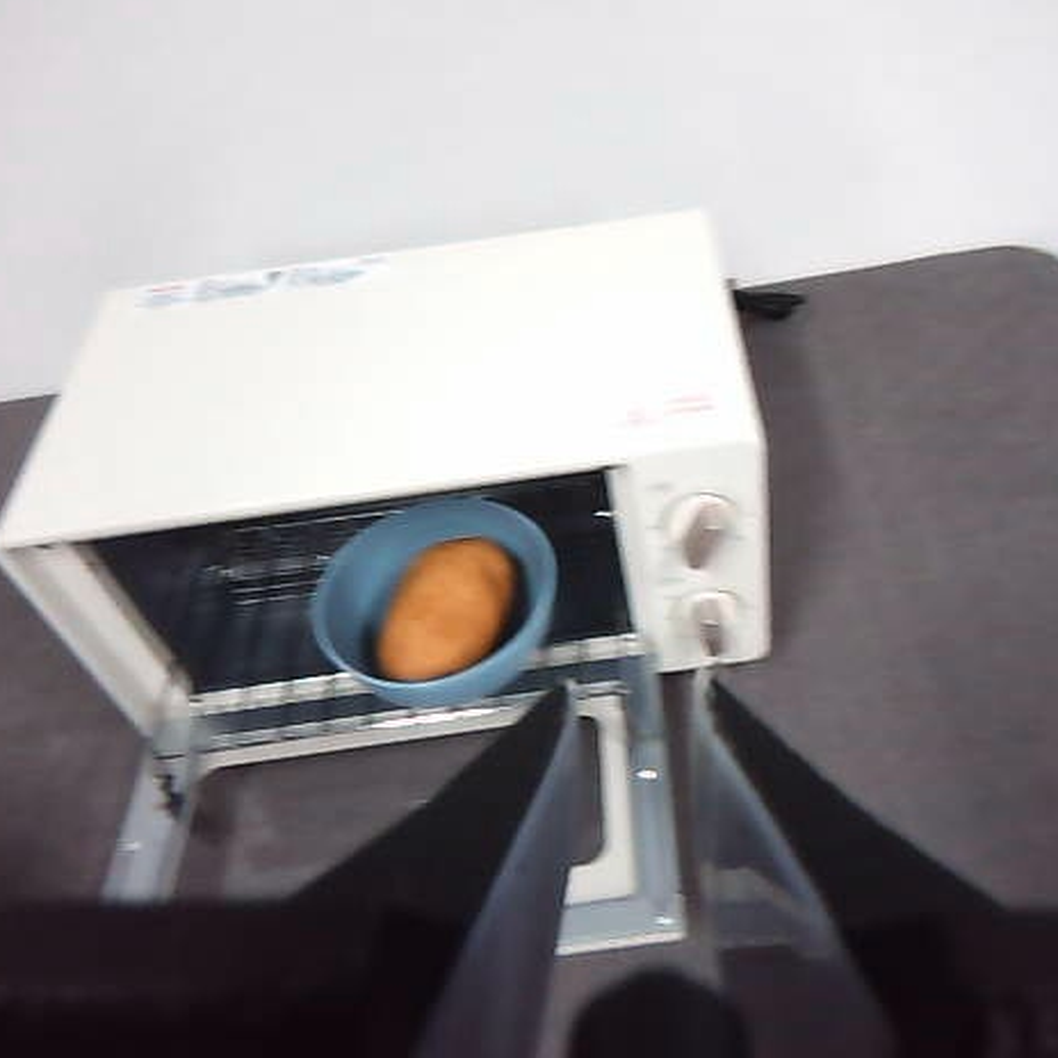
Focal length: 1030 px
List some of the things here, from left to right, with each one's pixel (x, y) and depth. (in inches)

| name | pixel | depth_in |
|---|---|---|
| blue bowl | [352, 596] | 21.6 |
| brown bread roll | [452, 605] | 20.3 |

